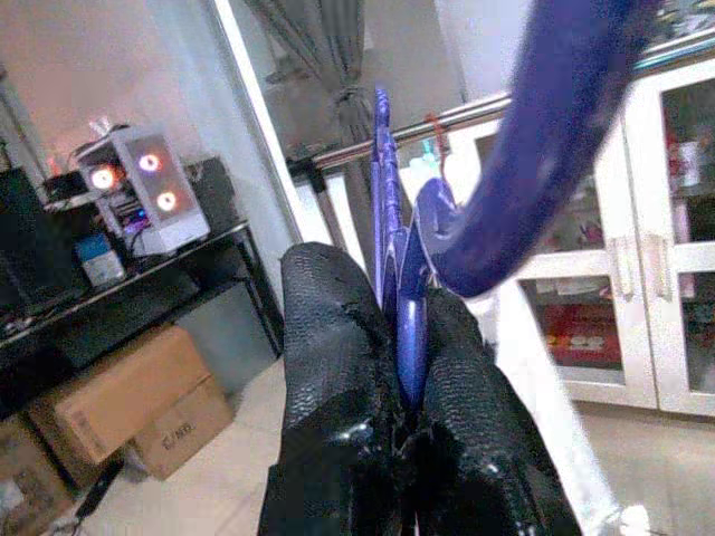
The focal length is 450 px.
Report the depth value at the spot at <670, 213>. In millimetres, please. Answer: About 886 millimeters
Report the depth value at the spot at <492, 269>. In millimetres, please. Answer: About 68 millimeters
Report the depth value at the spot at <632, 284>. In millimetres, please. Answer: About 978 millimeters
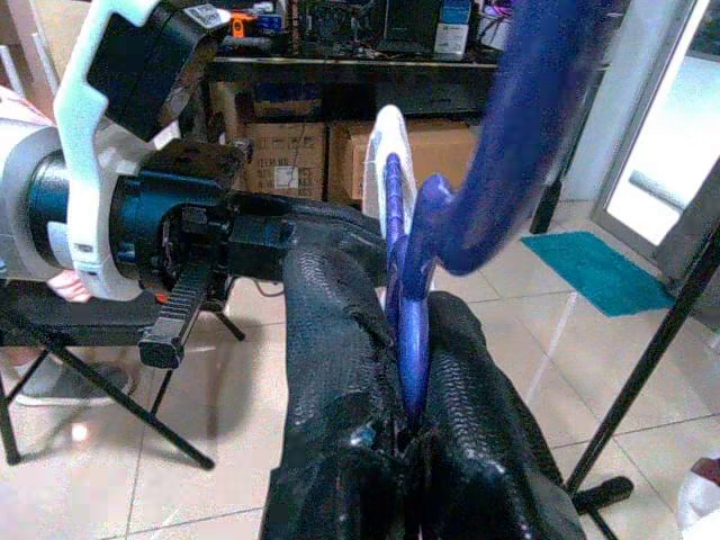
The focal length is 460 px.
Report the depth value at the spot at <443, 313>. In millimetres, please. Answer: About 80 millimeters
Report the depth value at the spot at <70, 363>. In millimetres, please. Answer: About 848 millimeters
Report the depth value at the spot at <123, 214>. In millimetres, please. Answer: About 153 millimeters
